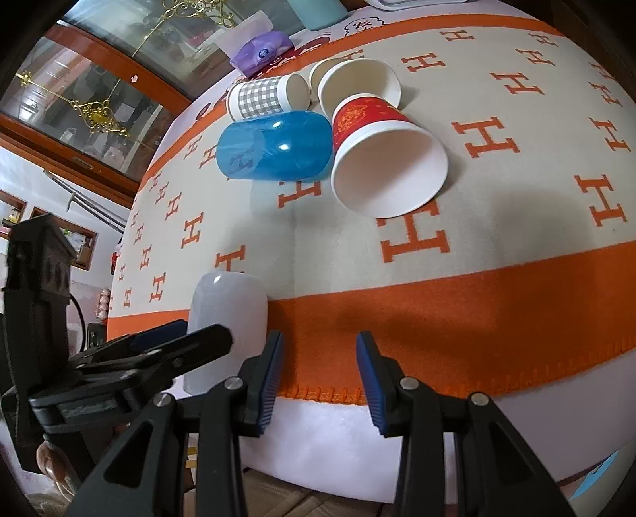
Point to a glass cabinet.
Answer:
(99, 99)

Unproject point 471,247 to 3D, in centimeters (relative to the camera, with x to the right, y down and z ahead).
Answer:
(9.6, -1.6, 13.0)

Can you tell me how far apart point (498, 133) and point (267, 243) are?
0.739ft

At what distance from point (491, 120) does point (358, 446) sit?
0.273m

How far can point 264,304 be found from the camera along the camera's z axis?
0.561 ft

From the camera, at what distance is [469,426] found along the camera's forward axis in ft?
0.174

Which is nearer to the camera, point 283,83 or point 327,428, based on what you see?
point 327,428

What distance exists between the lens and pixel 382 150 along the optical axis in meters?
0.125

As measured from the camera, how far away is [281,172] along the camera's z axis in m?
0.191

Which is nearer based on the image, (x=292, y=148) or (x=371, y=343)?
(x=371, y=343)

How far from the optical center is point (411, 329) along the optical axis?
0.138 metres

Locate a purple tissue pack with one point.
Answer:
[262,52]

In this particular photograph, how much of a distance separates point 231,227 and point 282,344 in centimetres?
17.7

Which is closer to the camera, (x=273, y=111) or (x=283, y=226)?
(x=283, y=226)

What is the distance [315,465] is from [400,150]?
0.223 metres

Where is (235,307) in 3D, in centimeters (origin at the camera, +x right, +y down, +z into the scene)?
(-5.5, 2.2, 15.2)

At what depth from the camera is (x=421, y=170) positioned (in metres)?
0.134

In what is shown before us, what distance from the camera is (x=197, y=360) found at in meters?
0.109

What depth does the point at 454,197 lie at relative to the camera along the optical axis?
0.143m

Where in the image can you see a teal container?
(318, 12)
